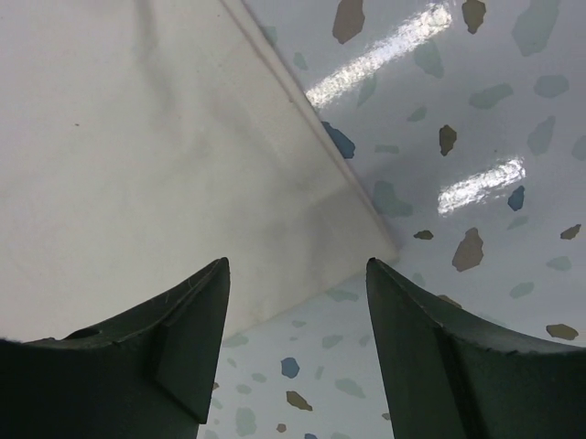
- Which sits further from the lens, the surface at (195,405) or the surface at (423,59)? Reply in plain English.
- Ranking the surface at (423,59) and the surface at (195,405) by depth, the farther comes out as the surface at (423,59).
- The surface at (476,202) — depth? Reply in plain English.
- The z-distance from the camera to the surface at (476,202) is 0.163 m.
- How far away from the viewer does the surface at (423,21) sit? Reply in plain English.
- The surface at (423,21) appears at a camera distance of 0.145 m.
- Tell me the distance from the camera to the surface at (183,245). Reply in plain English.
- In camera coordinates, the surface at (183,245) has a depth of 0.209 m.
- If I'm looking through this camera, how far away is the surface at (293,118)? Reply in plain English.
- Seen from the camera, the surface at (293,118) lies at a depth of 0.170 m.
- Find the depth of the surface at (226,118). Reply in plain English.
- Judging by eye, the surface at (226,118) is 0.178 m from the camera.
